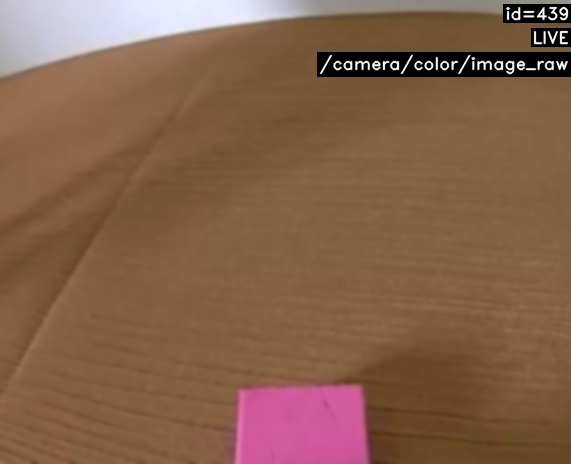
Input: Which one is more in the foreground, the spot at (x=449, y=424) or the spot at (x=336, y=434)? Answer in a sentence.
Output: Comparing how far the spot at (x=449, y=424) and the spot at (x=336, y=434) are from the camera, the nearer is the spot at (x=336, y=434).
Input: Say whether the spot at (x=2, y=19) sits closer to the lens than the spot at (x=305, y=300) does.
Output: no
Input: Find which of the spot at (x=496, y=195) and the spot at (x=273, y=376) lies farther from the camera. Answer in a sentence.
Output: When the spot at (x=496, y=195) and the spot at (x=273, y=376) are compared by camera distance, the farther is the spot at (x=496, y=195).
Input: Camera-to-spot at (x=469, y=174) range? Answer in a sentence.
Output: Along the camera's viewing axis, the spot at (x=469, y=174) is 21.3 centimeters out.
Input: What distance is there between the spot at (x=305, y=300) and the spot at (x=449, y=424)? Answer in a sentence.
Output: Taking depth into account, the spot at (x=305, y=300) and the spot at (x=449, y=424) are 6.5 centimeters apart.
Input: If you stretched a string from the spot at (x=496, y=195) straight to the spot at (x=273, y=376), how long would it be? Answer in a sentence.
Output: The distance separating the spot at (x=496, y=195) and the spot at (x=273, y=376) is roughly 11.1 centimeters.
